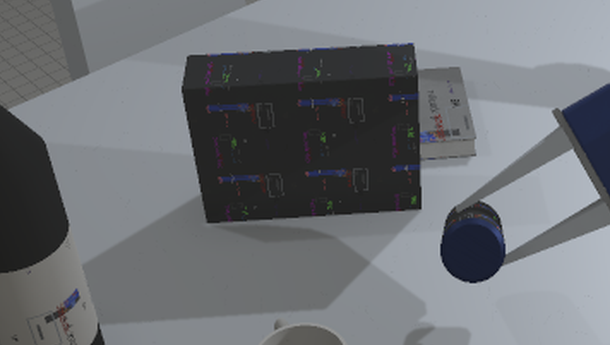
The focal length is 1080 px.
Ranking pixel <453, 115> and pixel <405, 110> by depth, the farther comes out as pixel <453, 115>.
The vector from pixel <453, 115> to the box @ <305, 131> has a length of 9 in.
In camera coordinates, pixel <352, 103> has a depth of 41 in.
Along the camera's viewing axis, pixel <578, 182> is 45 in out.
The camera is separated from the box @ <305, 131> by 42 in.
Measured in 3D, the distance from pixel <352, 134> to pixel <578, 182> is 10 in.
